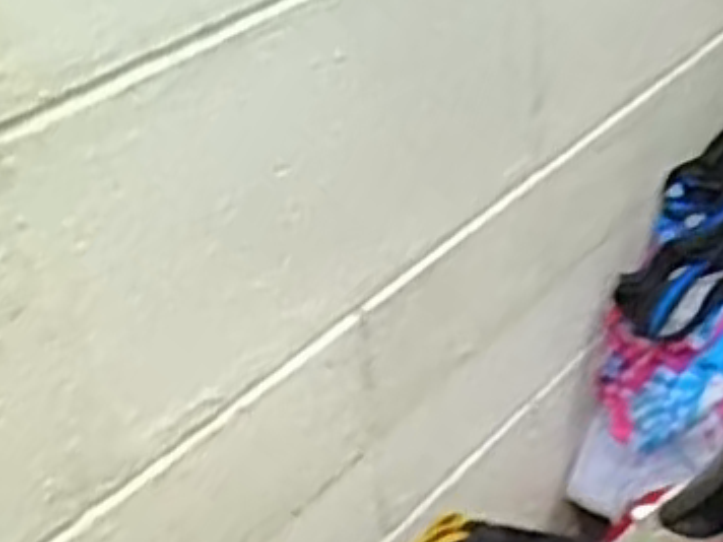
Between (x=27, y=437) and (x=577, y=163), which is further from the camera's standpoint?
(x=577, y=163)

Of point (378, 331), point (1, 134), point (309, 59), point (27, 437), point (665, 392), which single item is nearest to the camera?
point (1, 134)

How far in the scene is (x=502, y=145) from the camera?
2.957 feet

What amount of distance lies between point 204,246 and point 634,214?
492 millimetres

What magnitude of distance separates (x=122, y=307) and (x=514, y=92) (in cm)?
35.6

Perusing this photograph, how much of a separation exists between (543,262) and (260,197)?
0.362m

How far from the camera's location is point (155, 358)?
0.677m

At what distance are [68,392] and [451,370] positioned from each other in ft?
1.132

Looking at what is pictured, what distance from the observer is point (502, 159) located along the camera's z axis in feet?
2.994

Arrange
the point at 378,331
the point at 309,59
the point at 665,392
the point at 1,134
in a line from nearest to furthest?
the point at 1,134 < the point at 309,59 < the point at 378,331 < the point at 665,392

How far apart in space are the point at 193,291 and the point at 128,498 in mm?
114

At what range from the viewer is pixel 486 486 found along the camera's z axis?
3.426 feet

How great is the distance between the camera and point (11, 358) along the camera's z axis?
0.606m

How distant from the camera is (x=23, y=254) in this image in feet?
1.945

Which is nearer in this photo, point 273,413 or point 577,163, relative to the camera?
point 273,413

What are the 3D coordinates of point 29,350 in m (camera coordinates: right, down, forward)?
(-0.147, 0.036, 0.611)

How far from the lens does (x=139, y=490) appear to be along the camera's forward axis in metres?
0.696

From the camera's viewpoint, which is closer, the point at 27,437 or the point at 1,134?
the point at 1,134

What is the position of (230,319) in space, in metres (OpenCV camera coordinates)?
(-0.068, 0.026, 0.708)

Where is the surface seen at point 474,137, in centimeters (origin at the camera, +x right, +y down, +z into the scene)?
(7.6, -9.0, 87.1)

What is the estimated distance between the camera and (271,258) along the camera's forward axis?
720mm

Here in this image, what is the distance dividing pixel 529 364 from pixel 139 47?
50.1cm

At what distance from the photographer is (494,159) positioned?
0.901 meters
